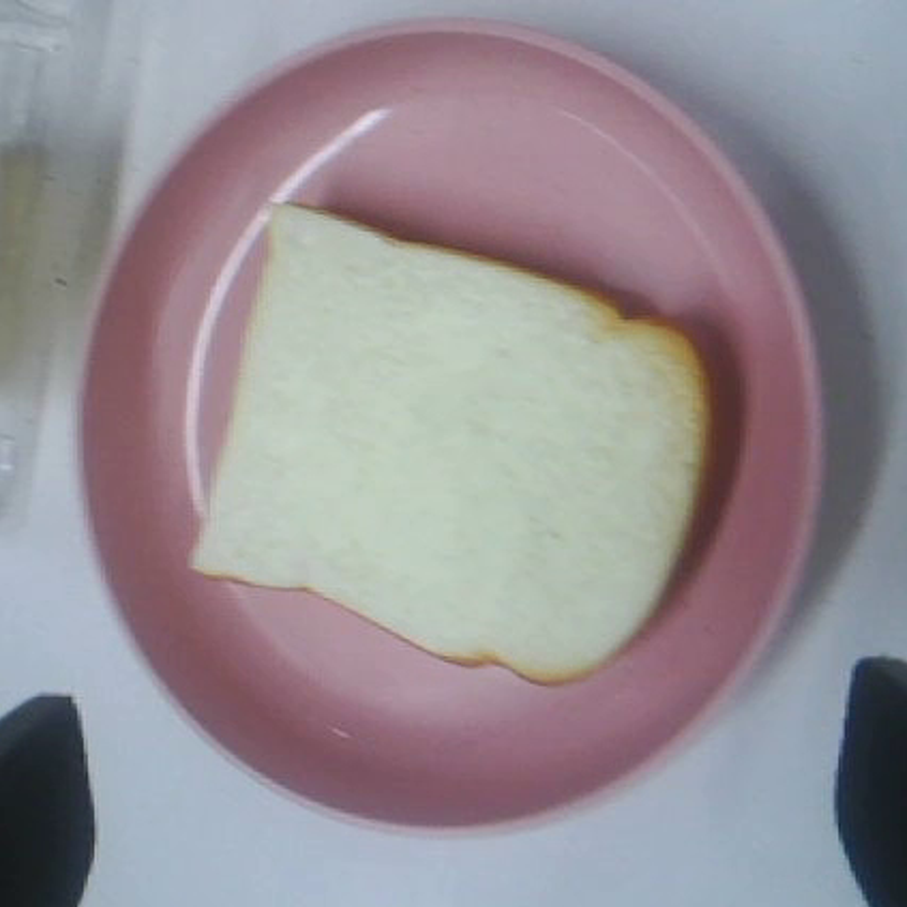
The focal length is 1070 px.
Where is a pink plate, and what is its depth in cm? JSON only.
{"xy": [483, 138], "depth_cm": 27.8}
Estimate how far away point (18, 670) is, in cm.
37.5
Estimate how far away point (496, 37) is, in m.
0.251
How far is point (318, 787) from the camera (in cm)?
29.3
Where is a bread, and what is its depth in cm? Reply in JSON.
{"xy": [466, 451], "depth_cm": 26.7}
